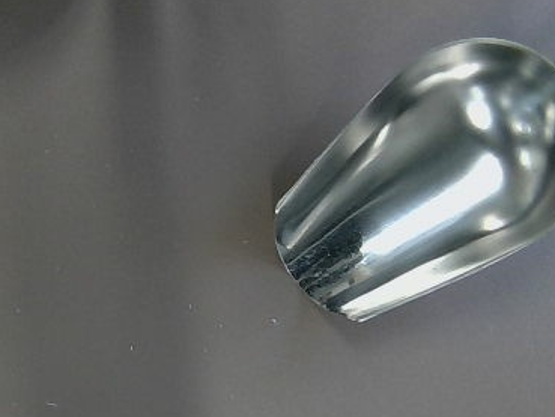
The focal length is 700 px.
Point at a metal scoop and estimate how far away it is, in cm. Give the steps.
Location: (459, 166)
Opposite edges: (455, 44), (547, 229)
Size in the image = √((547 − 455)² + (229 − 44)²) = 207 px
Real size ≈ 9.3 cm
Distance = focal length × real size ÷ size in the image = 700 × 9.3 ÷ 207 = 31.4 cm
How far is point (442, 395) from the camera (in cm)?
35.0
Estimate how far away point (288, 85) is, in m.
0.356
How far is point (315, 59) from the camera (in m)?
0.355
